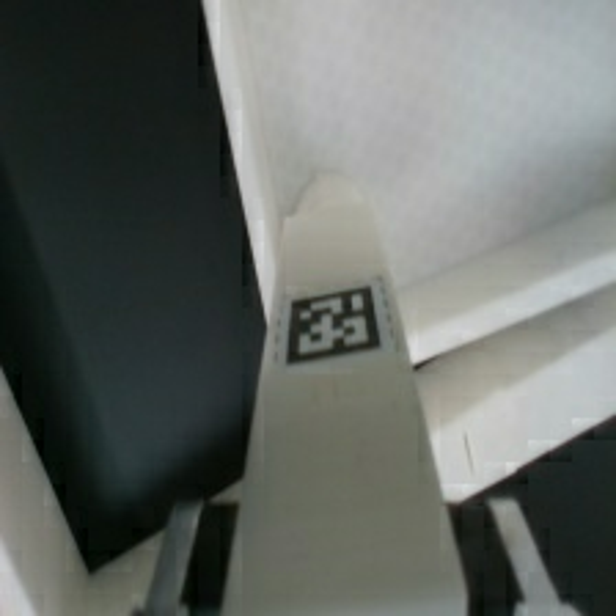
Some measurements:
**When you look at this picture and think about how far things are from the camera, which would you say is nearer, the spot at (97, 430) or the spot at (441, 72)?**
The spot at (441, 72)

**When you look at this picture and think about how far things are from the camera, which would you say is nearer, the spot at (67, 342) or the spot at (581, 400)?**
The spot at (581, 400)

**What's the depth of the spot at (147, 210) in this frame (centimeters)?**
18.2 centimeters

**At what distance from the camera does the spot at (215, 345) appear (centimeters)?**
19.4 centimeters

